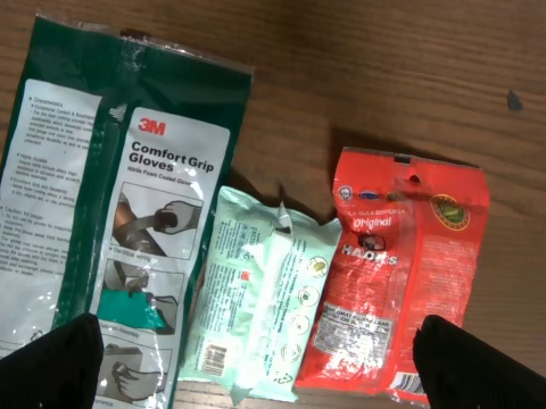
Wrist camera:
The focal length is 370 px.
teleop check: sideways distance from claw to the barcode at (214,357) in mm? Reply in plain English.
The side offset from the fingertips to the barcode at (214,357) works out to 25 mm to the left.

If the gripper moves 300 mm in the direction it points, is it still short of the red snack pack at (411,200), or not? Write 1 for yes and 0 for no.
0

How far do I shift left or right to line up with the red snack pack in mm? Reply in plain English.
With respect to the gripper tips, the lateral displacement of the red snack pack is 98 mm to the right.

From the wrist camera's point of view, how high or low is the barcode at (214,357) relative to the gripper's aim in mm? Reply in plain English.
In the end effector frame, the vertical misalignment between the approach axis and the barcode at (214,357) is 114 mm down.

Give me the fingertip distance to the green packet at (272,248). I need it in mm. Reply in plain English.
The distance from the fingertips to the green packet at (272,248) is 131 mm.

